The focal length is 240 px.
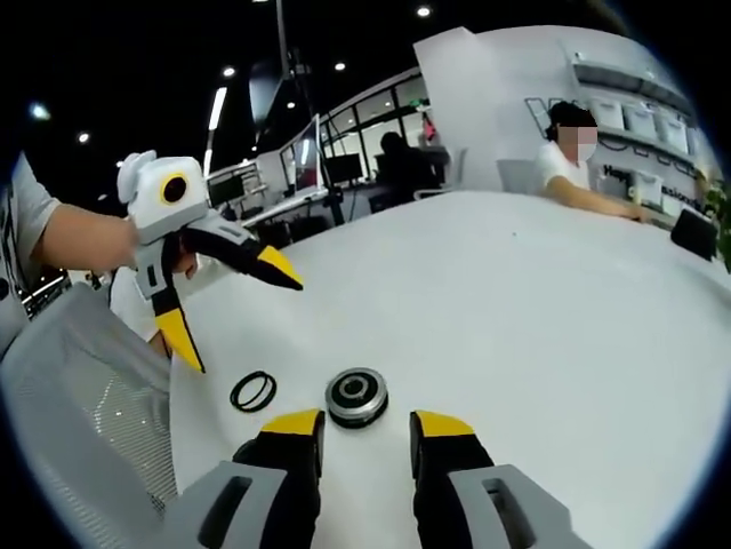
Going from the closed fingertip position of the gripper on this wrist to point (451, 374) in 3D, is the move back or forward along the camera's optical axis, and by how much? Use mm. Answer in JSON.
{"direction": "forward", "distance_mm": 41}

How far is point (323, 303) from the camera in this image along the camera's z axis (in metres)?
0.30

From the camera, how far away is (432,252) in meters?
0.38

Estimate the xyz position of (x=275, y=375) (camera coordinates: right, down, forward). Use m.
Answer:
(-0.082, 0.076, 0.196)

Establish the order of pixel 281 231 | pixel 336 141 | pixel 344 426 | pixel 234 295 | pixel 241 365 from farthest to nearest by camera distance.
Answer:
pixel 336 141
pixel 281 231
pixel 234 295
pixel 241 365
pixel 344 426

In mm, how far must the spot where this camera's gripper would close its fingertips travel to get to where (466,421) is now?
63

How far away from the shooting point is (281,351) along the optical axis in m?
0.23

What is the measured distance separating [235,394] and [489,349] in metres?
0.22

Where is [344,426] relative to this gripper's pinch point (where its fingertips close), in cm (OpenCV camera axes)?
(-2.0, 2.7, 1.6)

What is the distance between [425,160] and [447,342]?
2.37m

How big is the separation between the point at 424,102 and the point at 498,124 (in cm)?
144.9

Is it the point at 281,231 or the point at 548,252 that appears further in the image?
the point at 281,231

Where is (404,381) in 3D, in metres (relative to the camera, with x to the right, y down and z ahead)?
(0.027, 0.068, 0.170)

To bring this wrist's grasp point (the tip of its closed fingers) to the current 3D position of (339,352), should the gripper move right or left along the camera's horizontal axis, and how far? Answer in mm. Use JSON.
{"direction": "left", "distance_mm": 29}

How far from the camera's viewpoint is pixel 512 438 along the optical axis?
10.8cm

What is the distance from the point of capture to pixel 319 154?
58.2 cm

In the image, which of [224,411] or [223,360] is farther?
[223,360]

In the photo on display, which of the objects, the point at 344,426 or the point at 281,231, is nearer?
the point at 344,426

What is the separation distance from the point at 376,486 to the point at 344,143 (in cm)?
451.6

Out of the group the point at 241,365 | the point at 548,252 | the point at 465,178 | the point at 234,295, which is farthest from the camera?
the point at 465,178

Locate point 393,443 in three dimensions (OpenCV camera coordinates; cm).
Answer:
(1.5, 9.4, 12.7)

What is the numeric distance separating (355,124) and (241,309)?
4.16m

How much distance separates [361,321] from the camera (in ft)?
0.81

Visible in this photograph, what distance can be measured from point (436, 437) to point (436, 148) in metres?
2.56

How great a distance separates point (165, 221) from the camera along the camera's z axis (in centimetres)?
14.7

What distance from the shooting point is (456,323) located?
217 mm

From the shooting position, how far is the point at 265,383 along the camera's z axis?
7.38 inches
